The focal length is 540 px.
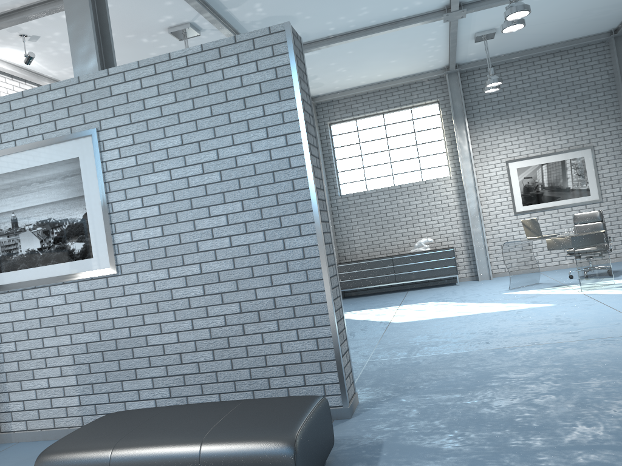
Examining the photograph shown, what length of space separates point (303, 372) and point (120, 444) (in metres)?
1.26

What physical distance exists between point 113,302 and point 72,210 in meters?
0.70

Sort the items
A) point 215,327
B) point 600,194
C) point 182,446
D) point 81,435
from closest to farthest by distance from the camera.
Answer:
point 182,446 → point 81,435 → point 215,327 → point 600,194

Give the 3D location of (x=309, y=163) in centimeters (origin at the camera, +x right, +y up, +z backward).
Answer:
(-1, 43, -335)

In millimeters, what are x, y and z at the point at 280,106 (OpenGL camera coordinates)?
(-194, 799, -3398)

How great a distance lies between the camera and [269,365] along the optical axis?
3436 millimetres

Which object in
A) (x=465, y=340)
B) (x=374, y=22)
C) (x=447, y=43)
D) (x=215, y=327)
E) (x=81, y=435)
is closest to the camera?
(x=81, y=435)

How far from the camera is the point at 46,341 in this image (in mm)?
3840

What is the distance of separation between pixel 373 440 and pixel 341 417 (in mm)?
451

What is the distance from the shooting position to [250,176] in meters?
3.45

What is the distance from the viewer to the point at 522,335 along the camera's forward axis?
4.86 meters

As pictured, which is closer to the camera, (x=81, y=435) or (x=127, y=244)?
(x=81, y=435)

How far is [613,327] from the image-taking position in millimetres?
4654

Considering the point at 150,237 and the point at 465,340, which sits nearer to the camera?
the point at 150,237

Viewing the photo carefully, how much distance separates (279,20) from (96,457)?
585 centimetres

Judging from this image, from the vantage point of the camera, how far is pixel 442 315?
662cm

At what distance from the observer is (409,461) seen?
2.56m

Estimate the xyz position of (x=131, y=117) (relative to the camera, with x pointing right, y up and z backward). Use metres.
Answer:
(-1.22, 0.79, -3.66)

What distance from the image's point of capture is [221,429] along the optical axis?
7.79ft

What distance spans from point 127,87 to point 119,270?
1251 millimetres

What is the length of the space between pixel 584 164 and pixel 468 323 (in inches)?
213

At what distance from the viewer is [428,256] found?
386 inches

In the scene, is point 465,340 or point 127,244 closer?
point 127,244
